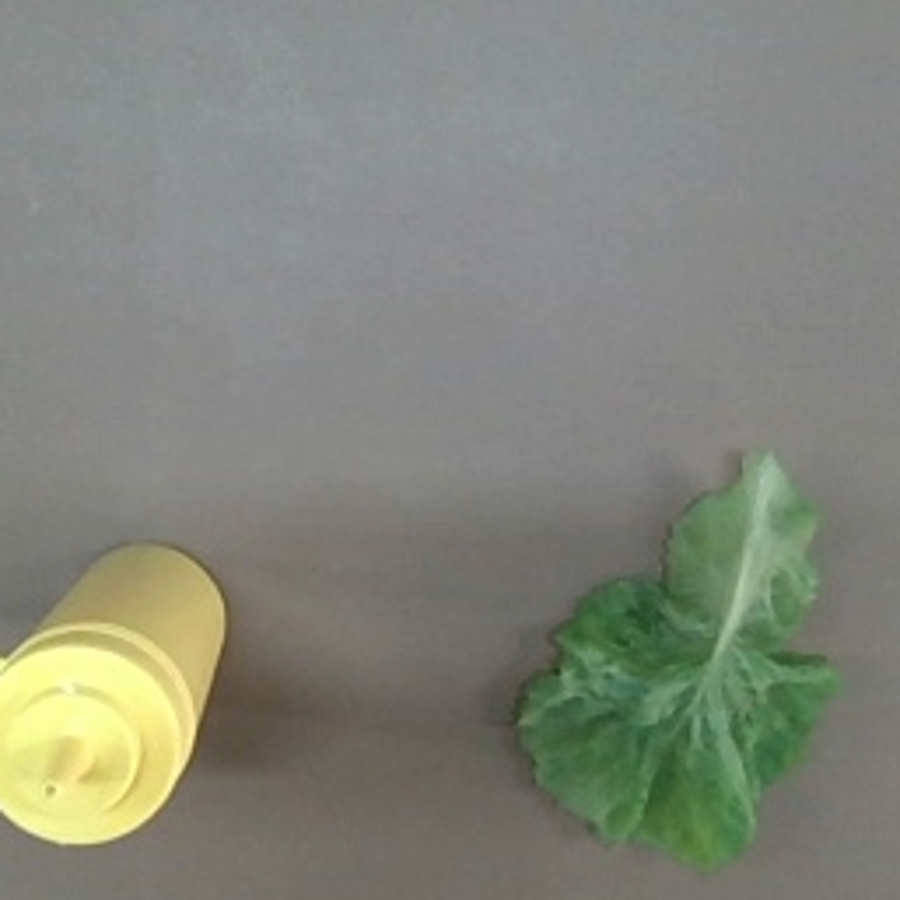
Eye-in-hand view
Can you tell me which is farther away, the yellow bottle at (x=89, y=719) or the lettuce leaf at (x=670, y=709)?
lettuce leaf
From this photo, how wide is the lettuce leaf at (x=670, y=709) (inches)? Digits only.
4.1
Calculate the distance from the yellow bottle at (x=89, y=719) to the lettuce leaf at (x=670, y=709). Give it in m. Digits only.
0.253
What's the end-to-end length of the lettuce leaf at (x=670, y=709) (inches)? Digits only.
5.9
